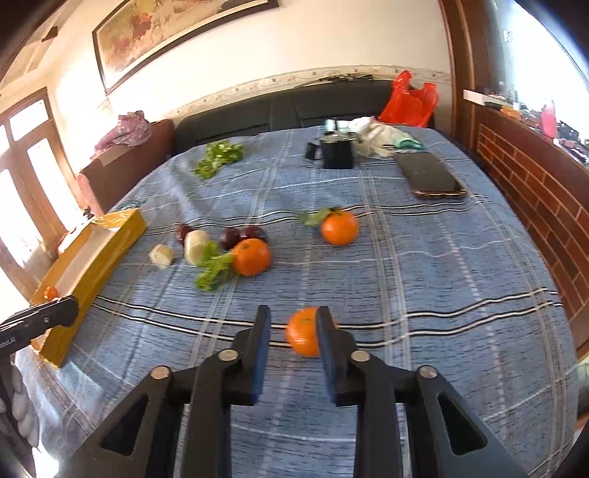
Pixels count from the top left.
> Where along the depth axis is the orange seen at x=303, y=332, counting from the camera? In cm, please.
Approximately 14.3 cm
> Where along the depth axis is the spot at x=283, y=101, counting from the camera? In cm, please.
Approximately 124.1 cm
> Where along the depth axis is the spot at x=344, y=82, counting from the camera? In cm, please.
Approximately 115.4 cm
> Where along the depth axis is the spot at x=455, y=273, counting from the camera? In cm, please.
Approximately 16.5 cm
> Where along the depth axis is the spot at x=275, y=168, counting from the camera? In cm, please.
Approximately 39.7 cm
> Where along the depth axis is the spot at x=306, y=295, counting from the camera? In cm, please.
Approximately 19.6 cm
